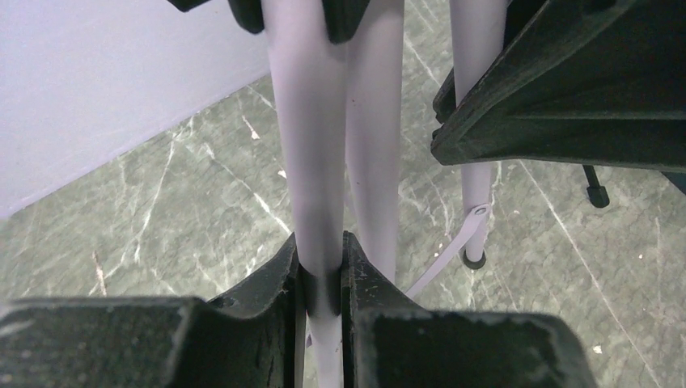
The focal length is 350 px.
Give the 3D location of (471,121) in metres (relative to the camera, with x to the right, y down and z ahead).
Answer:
(0.039, -0.023, 0.106)

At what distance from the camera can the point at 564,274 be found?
31.2 centimetres

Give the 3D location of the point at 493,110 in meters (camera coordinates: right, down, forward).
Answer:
(0.044, -0.025, 0.101)

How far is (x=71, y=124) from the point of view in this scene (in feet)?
1.32

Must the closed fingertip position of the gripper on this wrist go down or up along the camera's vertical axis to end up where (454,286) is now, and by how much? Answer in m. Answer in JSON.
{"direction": "down", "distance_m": 0.065}

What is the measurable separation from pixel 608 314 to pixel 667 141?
0.27 metres

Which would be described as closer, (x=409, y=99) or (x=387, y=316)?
(x=387, y=316)

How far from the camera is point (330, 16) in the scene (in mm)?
67

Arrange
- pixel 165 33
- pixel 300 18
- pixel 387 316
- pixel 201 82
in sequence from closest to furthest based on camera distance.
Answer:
1. pixel 387 316
2. pixel 300 18
3. pixel 165 33
4. pixel 201 82

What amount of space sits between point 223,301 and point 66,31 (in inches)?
16.17

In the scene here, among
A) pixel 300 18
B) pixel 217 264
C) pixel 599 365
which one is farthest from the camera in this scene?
pixel 217 264

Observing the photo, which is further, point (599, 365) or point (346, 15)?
point (599, 365)

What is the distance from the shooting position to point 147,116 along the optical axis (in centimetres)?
44.7

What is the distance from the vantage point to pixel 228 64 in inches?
18.23

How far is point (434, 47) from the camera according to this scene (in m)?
0.48

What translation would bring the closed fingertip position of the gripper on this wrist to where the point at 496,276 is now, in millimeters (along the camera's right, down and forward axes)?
(147, 56, 169)

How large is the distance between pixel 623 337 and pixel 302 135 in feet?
1.11

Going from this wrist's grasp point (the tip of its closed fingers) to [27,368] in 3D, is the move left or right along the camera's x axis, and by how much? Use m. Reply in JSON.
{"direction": "left", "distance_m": 0.021}

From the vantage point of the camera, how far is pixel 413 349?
3.1 centimetres

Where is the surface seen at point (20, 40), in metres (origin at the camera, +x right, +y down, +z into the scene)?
(-0.305, -0.148, 0.329)

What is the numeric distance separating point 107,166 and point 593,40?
514mm

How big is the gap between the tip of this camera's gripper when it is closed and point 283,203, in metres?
0.24

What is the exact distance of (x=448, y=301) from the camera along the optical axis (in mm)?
313

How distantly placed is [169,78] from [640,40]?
465 mm

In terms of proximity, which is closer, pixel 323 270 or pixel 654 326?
pixel 323 270

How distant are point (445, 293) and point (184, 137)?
36.8 cm

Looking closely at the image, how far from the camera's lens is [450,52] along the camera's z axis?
474mm
